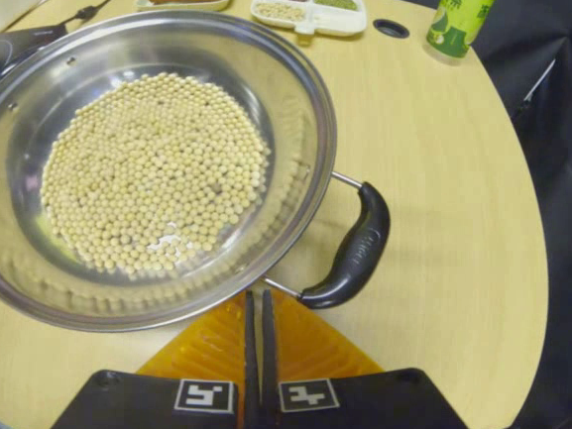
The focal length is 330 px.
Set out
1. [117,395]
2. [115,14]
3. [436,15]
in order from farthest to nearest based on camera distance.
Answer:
[115,14] > [436,15] > [117,395]

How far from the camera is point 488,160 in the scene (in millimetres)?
287

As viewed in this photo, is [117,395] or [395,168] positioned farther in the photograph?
[395,168]

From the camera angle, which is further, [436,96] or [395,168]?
[436,96]

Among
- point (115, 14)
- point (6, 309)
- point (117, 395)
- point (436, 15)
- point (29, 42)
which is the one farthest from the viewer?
point (115, 14)

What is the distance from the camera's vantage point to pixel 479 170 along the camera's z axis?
0.28 metres

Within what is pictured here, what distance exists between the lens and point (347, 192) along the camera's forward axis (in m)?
0.26

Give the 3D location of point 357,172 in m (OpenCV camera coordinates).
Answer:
(0.061, -0.039, 0.265)

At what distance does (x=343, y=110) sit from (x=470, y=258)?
19.8 cm

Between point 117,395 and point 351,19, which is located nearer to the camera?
point 117,395

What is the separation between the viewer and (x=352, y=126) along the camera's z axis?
289 millimetres

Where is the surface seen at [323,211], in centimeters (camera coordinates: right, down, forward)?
(2.9, -0.2, 24.5)

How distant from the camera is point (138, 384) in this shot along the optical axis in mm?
69

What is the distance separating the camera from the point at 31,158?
0.19 m

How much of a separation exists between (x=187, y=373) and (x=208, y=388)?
17 millimetres

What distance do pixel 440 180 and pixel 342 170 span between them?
9.5cm

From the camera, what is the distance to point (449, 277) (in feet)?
0.75

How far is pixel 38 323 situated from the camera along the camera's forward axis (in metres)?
0.18

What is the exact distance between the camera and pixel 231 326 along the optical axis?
11.8 cm

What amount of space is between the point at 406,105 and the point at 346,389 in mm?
320

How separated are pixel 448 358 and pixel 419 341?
33 millimetres

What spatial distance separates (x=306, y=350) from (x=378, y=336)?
4.94 inches

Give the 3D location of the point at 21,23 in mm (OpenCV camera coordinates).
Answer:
(-496, -389, 335)
